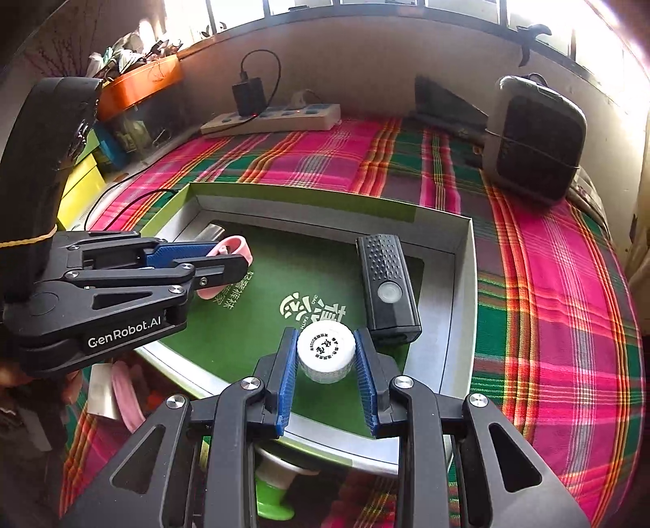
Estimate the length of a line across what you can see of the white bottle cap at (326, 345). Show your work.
Physical span ≈ 3.0 cm
Endpoints: (326, 319), (326, 384)
Span in pixels = 384 − 319 = 65 px
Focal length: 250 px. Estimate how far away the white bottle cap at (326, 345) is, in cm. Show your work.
Distance = focal length × physical span ÷ span in pixels = 250 × 3.0 ÷ 65 = 11.5 cm
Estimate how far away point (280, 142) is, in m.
0.314
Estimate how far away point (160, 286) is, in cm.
9.4
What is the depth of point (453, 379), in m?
0.101
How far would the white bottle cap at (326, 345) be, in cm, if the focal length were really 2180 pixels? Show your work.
Distance = focal length × physical span ÷ span in pixels = 2180 × 3.0 ÷ 65 = 100.6 cm
